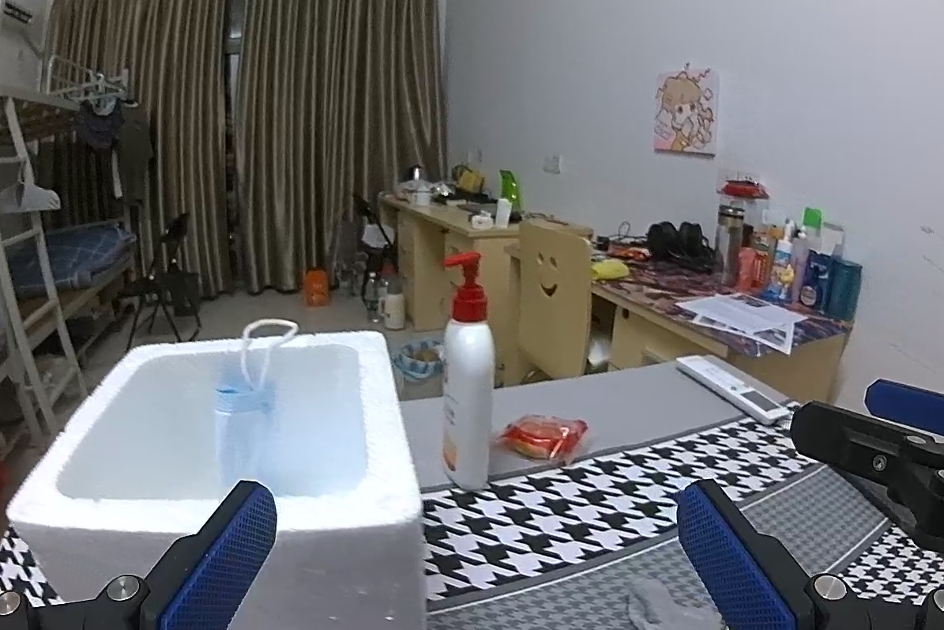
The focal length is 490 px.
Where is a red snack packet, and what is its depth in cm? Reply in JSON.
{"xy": [543, 436], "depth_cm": 45.1}
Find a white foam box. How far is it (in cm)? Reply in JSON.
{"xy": [327, 595], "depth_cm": 15.2}
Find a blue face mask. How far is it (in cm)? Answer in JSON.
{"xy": [245, 424], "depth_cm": 26.7}
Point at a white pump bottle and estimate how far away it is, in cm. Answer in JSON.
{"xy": [468, 393], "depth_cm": 36.9}
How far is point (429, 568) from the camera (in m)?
0.319
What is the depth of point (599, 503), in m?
0.390
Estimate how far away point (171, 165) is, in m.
2.896
